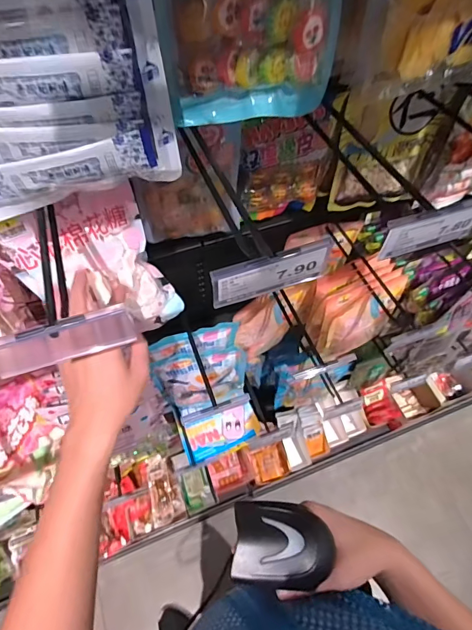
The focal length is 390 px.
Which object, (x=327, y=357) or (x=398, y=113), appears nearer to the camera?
(x=398, y=113)

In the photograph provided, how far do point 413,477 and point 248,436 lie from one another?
2.770ft

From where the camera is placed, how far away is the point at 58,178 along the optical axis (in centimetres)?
30.2

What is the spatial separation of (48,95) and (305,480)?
4.610 ft

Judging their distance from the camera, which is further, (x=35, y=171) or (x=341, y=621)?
(x=341, y=621)

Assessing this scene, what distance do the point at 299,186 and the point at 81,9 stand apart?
17.54 inches

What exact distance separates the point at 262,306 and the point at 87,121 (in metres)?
0.476

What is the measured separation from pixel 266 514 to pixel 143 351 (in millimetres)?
210

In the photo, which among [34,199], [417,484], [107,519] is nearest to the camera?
[34,199]

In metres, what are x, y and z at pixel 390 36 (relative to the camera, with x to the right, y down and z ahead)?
(0.134, -0.242, 0.324)

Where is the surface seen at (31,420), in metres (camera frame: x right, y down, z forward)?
(-0.330, 0.168, 0.636)

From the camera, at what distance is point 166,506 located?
1162 millimetres

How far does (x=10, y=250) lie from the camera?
0.414m

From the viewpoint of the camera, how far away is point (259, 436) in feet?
2.785

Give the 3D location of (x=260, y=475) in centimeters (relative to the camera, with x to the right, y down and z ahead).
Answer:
(7.5, 49.3, 122.7)

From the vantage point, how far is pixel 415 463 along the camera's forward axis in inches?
54.93

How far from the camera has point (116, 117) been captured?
0.921ft

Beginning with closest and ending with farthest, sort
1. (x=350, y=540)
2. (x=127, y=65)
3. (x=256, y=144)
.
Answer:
1. (x=127, y=65)
2. (x=350, y=540)
3. (x=256, y=144)

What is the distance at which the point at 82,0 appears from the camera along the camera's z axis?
0.730ft

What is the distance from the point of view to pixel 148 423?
0.651 m

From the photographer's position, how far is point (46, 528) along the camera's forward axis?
0.356 m

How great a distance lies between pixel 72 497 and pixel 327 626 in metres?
0.242

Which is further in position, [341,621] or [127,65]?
[341,621]
